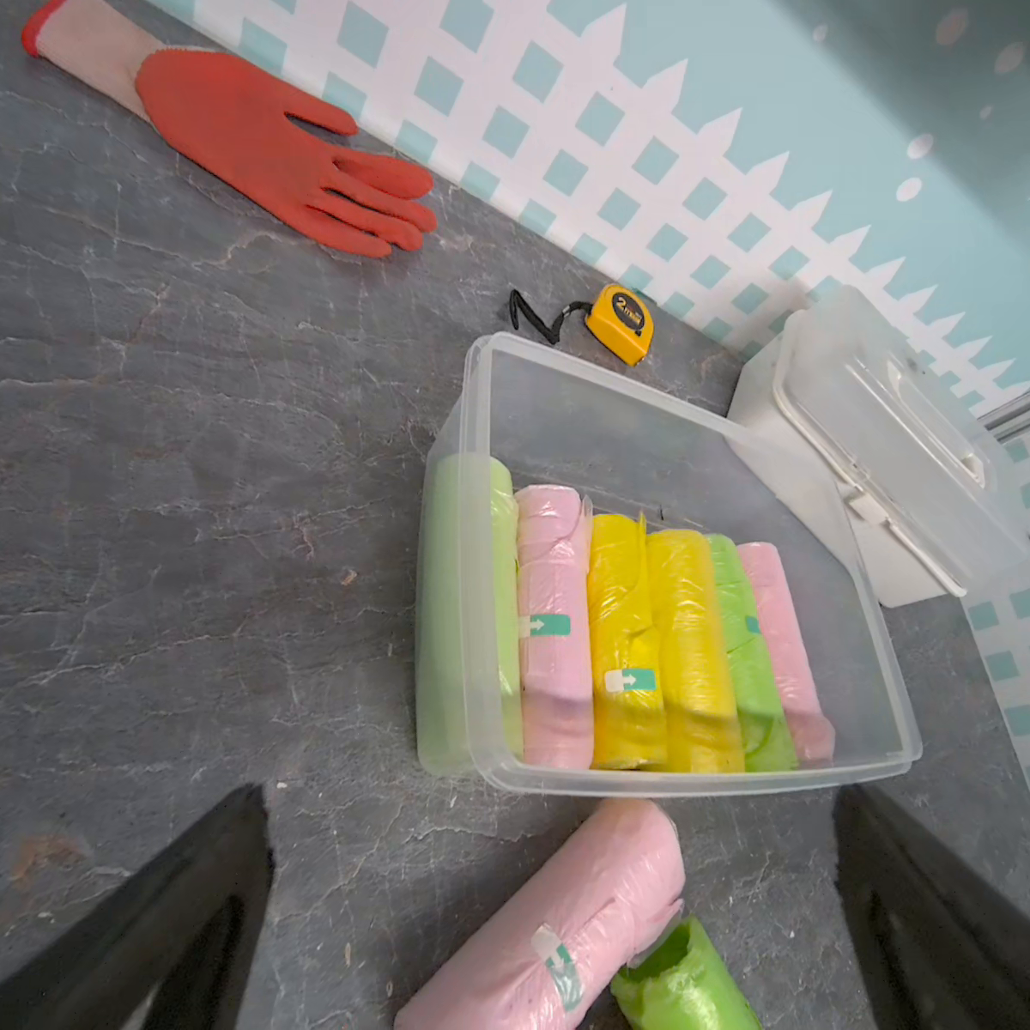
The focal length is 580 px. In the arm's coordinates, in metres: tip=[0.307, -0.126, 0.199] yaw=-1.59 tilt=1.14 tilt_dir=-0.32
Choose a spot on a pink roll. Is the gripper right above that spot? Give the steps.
Pink roll: pixel (529, 974)
Going straight down, the gripper lands at: (289, 874)
Offset right in the picture ≈ 0.084 m
Offset up in the picture ≈ -0.030 m
Picture right, in the arm's axes = (cos(yaw), sin(yaw)) = (cos(-1.59), sin(-1.59)) = (-0.019, -1.000)
Picture up, in the arm's axes = (-sin(yaw), cos(yaw)) = (1.000, -0.019)
Move = offset right × picture right + offset up × picture up = 0.084 × (-0.019, -1.000) + (-0.030) × (1.000, -0.019) = (-0.032, -0.083) m
Goal = tip + move = (0.307, -0.126) + (-0.032, -0.083) = (0.275, -0.209) m
Distance to move = √((-0.032)² + (-0.083)²) = 0.089 m
Lined up (within 0.02 m)? 0.089 ≥ 0.02, so no
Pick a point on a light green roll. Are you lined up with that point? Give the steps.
Light green roll: pixel (769, 745)
Going straight down, the gripper lands at: (289, 874)
Offset right in the picture ≈ 0.240 m
Offset up in the picture ≈ 0.062 m
Picture right, in the arm's axes = (cos(yaw), sin(yaw)) = (cos(-1.59), sin(-1.59)) = (-0.019, -1.000)
Picture up, in the arm's axes = (-sin(yaw), cos(yaw)) = (1.000, -0.019)
Move = offset right × picture right + offset up × picture up = 0.240 × (-0.019, -1.000) + 0.062 × (1.000, -0.019) = (0.057, -0.241) m
Goal = tip + move = (0.307, -0.126) + (0.057, -0.241) = (0.364, -0.367) m
Distance to move = √(0.057² + (-0.241)²) = 0.248 m
Lined up (within 0.02 m)? 0.248 ≥ 0.02, so no
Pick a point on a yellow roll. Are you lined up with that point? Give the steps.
Yellow roll: pixel (700, 702)
Going straight down, the gripper lands at: (289, 874)
Offset right in the picture ≈ 0.187 m
Offset up in the picture ≈ 0.077 m
Picture right, in the arm's axes = (cos(yaw), sin(yaw)) = (cos(-1.59), sin(-1.59)) = (-0.019, -1.000)
Picture up, in the arm's axes = (-sin(yaw), cos(yaw)) = (1.000, -0.019)
Move = offset right × picture right + offset up × picture up = 0.187 × (-0.019, -1.000) + 0.077 × (1.000, -0.019) = (0.073, -0.188) m
Goal = tip + move = (0.307, -0.126) + (0.073, -0.188) = (0.380, -0.314) m
Distance to move = √(0.073² + (-0.188)²) = 0.202 m
Lined up (within 0.02 m)? 0.202 ≥ 0.02, so no
